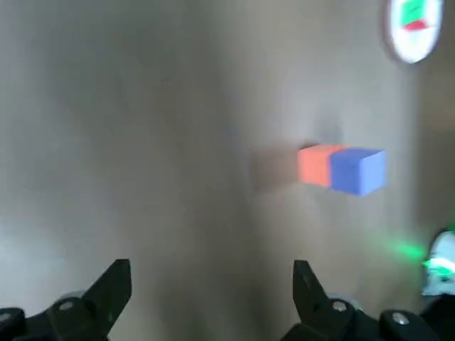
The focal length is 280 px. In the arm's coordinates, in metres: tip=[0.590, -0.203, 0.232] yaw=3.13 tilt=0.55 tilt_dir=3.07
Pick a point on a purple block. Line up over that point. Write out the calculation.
Purple block: at (357, 168)
Spot straight below the gripper: (131, 189)
Offset right in the picture ≈ 0.302 m
Offset up in the picture ≈ 0.017 m
Picture right, in the arm's axes = (cos(yaw), sin(yaw)) = (cos(3.13), sin(3.13)) = (-1.000, 0.012)
Picture up, in the arm's axes = (-sin(yaw), cos(yaw)) = (-0.012, -1.000)
Move = offset right * picture right + offset up * picture up = 0.302 * (-1.000, 0.012) + 0.017 * (-0.012, -1.000) = (-0.302, -0.013) m
Goal = tip + move = (0.590, -0.203) + (-0.302, -0.013) = (0.288, -0.216) m
Length of the move = sqrt((-0.302)^2 + (-0.013)^2) = 0.302 m
Lined up to begin with (within 0.02 m)? 0.302 >= 0.02, so no
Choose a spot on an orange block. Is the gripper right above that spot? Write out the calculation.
Orange block: at (313, 158)
Spot straight below the gripper: (131, 189)
Offset right in the picture ≈ 0.301 m
Offset up in the picture ≈ 0.026 m
Picture right, in the arm's axes = (cos(yaw), sin(yaw)) = (cos(3.13), sin(3.13)) = (-1.000, 0.012)
Picture up, in the arm's axes = (-sin(yaw), cos(yaw)) = (-0.012, -1.000)
Move = offset right * picture right + offset up * picture up = 0.301 * (-1.000, 0.012) + 0.026 * (-0.012, -1.000) = (-0.301, -0.022) m
Goal = tip + move = (0.590, -0.203) + (-0.301, -0.022) = (0.289, -0.225) m
Length of the move = sqrt((-0.301)^2 + (-0.022)^2) = 0.302 m
Lined up (within 0.02 m)? 0.302 >= 0.02, so no
